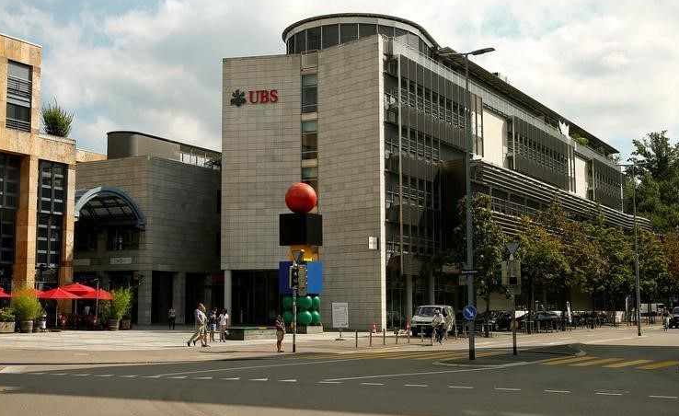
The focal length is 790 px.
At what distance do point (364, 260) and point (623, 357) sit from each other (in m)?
27.4

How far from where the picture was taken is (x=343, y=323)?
4130cm

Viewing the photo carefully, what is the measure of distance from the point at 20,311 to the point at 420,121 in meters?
31.0

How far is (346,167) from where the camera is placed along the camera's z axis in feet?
188

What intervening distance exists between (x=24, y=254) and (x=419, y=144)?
29200 mm

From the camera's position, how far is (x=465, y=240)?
178 ft

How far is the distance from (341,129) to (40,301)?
80.8 feet

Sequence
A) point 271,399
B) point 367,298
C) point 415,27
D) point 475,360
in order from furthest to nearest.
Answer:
point 415,27
point 367,298
point 475,360
point 271,399

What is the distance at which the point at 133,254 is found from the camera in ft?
210

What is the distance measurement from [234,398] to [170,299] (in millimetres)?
53702

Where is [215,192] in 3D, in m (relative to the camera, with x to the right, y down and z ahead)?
(-10.97, -1.35, 70.12)

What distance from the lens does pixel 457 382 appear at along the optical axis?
19.7 metres

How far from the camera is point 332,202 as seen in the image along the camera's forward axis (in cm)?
5813

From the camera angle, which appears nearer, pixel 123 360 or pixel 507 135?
pixel 123 360

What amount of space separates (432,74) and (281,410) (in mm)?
51008

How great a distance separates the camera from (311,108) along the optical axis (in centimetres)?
5995

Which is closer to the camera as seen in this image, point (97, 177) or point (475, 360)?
point (475, 360)

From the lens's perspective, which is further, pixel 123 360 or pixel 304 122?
pixel 304 122

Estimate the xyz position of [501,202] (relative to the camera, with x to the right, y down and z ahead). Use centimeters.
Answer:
(1380, -51, 6704)

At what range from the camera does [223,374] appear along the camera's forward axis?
72.9 feet

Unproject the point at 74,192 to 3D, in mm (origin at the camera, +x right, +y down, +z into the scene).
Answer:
(-19596, -1127, 58640)

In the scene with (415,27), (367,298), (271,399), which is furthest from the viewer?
(415,27)

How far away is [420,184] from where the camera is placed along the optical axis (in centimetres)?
5995
